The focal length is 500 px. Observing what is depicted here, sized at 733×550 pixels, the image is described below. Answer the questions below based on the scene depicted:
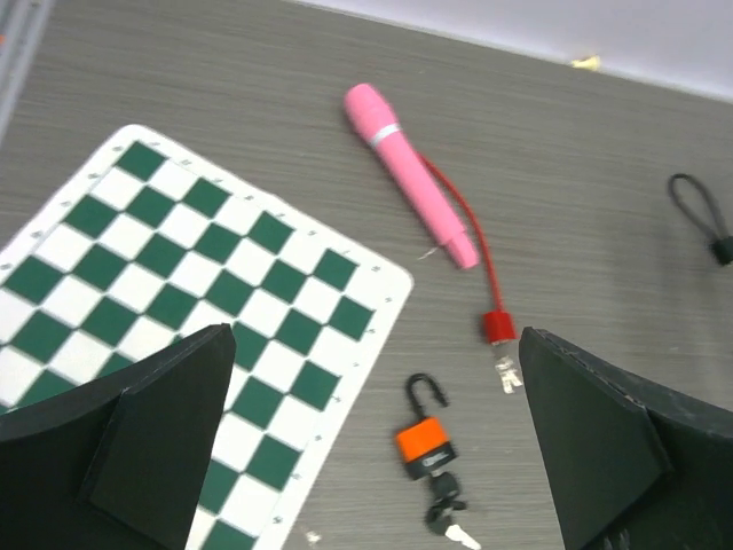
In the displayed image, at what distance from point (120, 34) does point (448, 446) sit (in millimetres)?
553

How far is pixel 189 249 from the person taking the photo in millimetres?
477

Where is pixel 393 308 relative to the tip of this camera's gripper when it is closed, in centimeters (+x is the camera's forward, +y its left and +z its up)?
(35.0, -2.5, -1.5)

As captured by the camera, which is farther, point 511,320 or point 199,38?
point 199,38

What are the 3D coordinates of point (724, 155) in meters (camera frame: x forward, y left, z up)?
(0.701, -0.526, 0.176)

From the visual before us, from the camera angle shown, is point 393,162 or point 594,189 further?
point 594,189

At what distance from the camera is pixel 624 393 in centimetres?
8.8

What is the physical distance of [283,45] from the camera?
59.6cm

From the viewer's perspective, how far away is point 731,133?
72.3 cm

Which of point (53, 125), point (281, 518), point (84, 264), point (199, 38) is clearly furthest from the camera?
point (199, 38)

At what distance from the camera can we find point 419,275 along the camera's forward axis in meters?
0.521

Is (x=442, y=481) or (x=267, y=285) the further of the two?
(x=267, y=285)

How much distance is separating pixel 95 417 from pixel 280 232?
431mm

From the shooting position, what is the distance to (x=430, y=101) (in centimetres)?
61.3

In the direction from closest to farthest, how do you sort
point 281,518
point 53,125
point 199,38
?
point 281,518 < point 53,125 < point 199,38

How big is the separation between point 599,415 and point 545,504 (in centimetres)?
43.1

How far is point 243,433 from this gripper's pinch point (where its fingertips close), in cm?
32.0

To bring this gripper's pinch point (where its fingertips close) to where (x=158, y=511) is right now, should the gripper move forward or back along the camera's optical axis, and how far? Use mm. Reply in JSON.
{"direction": "back", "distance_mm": 48}

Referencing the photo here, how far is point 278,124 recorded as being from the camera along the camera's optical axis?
55.3cm

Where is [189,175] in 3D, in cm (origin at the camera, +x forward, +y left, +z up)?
(50.5, 17.8, 10.0)

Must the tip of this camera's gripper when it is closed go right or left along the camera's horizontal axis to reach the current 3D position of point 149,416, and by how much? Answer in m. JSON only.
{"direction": "left", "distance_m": 0.045}

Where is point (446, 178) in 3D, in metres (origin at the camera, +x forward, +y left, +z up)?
(0.575, -0.093, 0.113)

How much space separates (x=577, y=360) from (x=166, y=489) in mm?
93

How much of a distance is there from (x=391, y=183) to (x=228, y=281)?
8.21 inches

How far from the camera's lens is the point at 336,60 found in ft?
1.985

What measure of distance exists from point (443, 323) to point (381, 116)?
233 mm

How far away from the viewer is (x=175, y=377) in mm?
109
